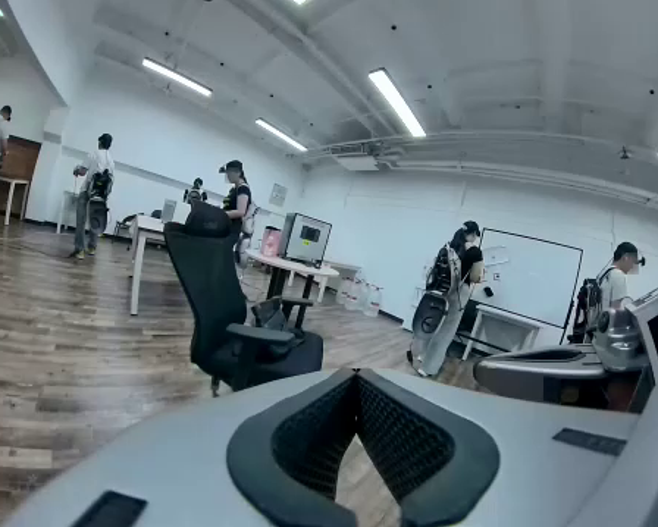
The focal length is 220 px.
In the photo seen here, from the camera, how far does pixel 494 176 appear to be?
2715 millimetres

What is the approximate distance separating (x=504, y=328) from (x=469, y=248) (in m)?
1.638

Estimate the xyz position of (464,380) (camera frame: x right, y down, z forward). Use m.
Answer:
(1.387, 1.258, 1.911)

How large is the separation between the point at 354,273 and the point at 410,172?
7.926 feet

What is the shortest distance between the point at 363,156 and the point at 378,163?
0.380 metres

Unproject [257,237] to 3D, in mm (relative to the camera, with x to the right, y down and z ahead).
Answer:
(-1867, -681, 5712)

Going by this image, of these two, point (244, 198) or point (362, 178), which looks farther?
point (362, 178)

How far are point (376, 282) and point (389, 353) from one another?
1.940 metres

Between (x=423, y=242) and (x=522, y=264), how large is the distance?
6.087ft

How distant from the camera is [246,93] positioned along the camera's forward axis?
3.472 m

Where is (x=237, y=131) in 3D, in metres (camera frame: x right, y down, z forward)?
(-2.250, -3.101, 4.674)

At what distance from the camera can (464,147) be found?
3.238m

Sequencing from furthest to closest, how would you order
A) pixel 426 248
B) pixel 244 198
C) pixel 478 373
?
pixel 426 248 → pixel 244 198 → pixel 478 373

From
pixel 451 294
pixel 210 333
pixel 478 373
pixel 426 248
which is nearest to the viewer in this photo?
pixel 478 373

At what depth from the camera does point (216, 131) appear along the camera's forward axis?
4.371 m

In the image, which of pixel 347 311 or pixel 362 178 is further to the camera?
pixel 362 178

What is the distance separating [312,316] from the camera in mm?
3100

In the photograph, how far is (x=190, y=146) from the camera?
13.433 ft

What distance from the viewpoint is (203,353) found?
34.30 inches

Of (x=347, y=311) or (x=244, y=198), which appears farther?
(x=347, y=311)

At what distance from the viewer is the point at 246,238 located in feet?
8.531

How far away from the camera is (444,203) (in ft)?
11.687

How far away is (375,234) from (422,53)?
3.225 meters
